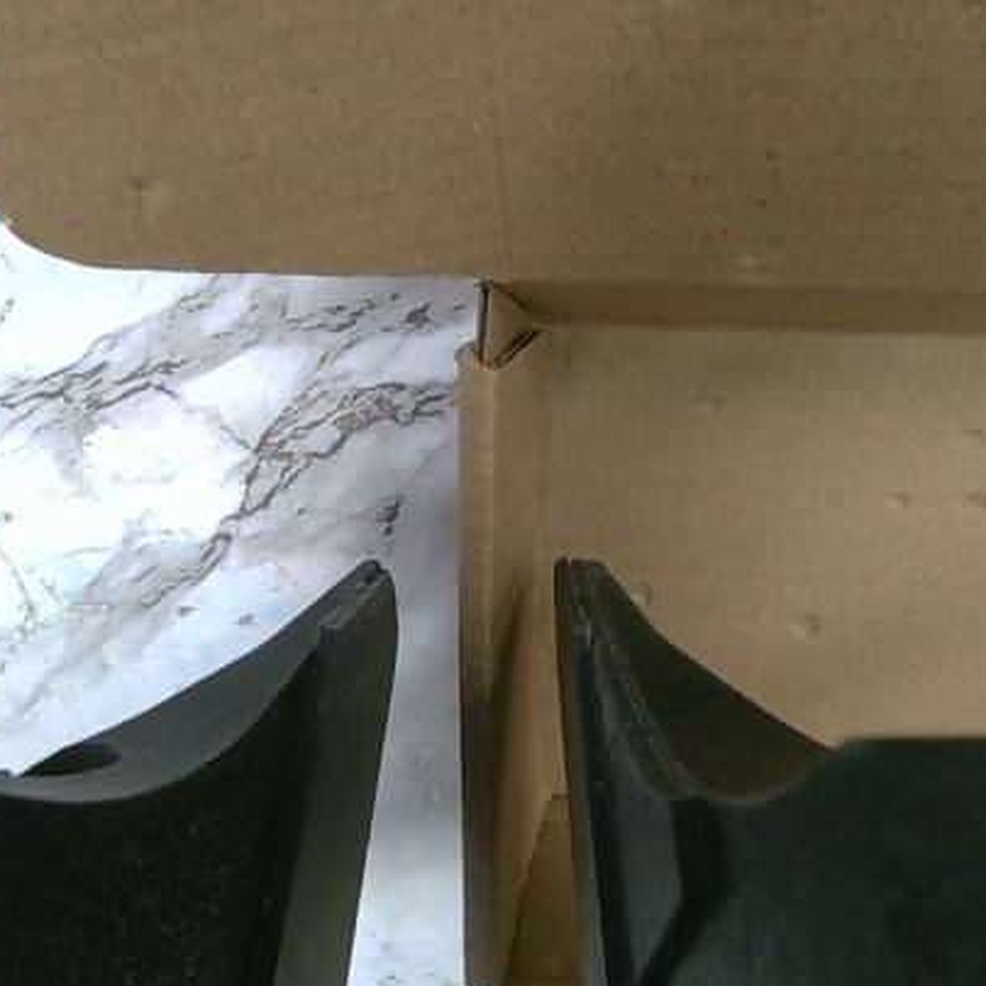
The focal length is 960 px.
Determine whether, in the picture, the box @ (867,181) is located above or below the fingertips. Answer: Above
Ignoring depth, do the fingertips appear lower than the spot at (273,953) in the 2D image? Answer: No
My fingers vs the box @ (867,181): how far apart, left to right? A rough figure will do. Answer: Right 4 cm
